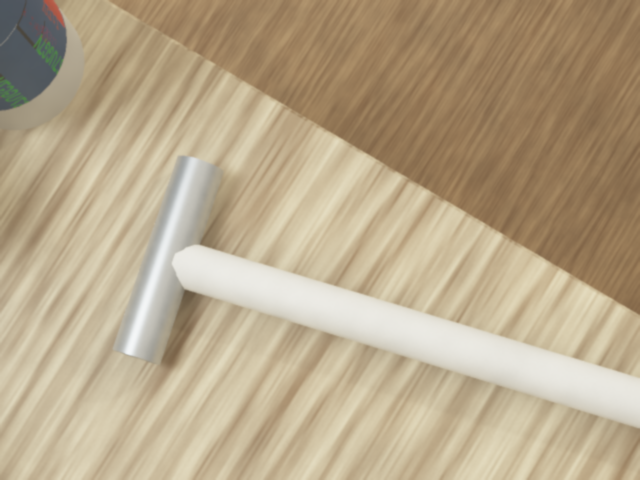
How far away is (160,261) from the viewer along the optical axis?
29.06 inches

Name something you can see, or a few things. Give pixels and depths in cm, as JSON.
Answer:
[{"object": "hammer", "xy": [338, 311], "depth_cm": 72.8}]

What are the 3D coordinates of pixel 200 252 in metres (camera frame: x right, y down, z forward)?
(-0.063, 0.007, 0.741)

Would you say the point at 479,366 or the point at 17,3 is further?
the point at 479,366

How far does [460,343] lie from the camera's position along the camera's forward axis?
2.363ft

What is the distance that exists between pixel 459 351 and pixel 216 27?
0.938m

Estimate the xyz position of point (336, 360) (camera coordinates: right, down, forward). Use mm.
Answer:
(9, 65, 749)

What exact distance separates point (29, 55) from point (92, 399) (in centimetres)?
18.8

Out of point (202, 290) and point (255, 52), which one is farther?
point (255, 52)

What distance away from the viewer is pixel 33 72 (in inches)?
28.29

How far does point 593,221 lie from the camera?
1.519m

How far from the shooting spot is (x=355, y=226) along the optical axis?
761mm

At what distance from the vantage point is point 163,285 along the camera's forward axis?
73.6cm

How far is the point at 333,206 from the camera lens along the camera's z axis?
2.505 feet

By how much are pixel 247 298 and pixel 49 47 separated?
0.166 metres

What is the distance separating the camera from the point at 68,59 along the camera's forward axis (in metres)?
0.756

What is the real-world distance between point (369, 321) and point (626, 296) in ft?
2.736

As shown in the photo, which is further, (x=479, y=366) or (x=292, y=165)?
(x=292, y=165)
